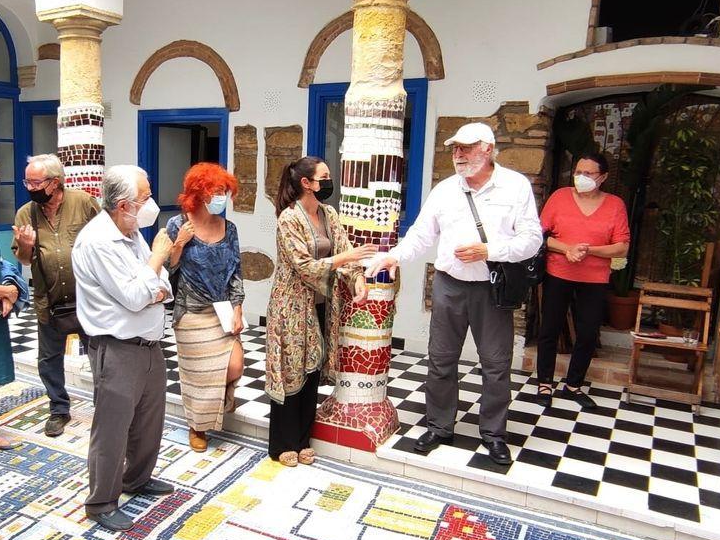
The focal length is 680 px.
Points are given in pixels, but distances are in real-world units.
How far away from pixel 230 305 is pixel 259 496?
1.09 metres

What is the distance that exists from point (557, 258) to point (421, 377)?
1464 millimetres

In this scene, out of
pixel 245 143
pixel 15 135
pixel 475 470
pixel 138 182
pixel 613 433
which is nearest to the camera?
pixel 138 182

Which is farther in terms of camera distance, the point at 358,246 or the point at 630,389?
the point at 630,389

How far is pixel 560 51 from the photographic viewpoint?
5.70 metres

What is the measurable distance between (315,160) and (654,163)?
3.65 metres

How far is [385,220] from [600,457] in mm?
1939

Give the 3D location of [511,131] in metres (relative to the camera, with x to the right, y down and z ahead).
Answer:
(1.27, -1.17, 5.93)

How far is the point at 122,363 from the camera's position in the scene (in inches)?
123

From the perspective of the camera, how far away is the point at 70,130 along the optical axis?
5.28m

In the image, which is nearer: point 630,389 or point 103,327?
point 103,327

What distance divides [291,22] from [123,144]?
2595 mm

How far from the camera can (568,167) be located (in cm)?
642

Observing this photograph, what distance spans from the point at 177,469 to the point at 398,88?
259 centimetres

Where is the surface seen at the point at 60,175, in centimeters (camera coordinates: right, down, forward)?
(-180, -57, 398)

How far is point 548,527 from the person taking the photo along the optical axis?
359cm

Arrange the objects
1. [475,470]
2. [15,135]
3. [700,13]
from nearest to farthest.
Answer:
1. [475,470]
2. [700,13]
3. [15,135]

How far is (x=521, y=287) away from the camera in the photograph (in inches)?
152

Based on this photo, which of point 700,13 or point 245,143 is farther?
point 245,143

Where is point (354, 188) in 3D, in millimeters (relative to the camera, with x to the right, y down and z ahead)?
(-39, -483, 4069)

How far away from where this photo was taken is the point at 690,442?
459 centimetres

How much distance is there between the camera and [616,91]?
5.89m

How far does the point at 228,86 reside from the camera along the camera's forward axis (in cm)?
715
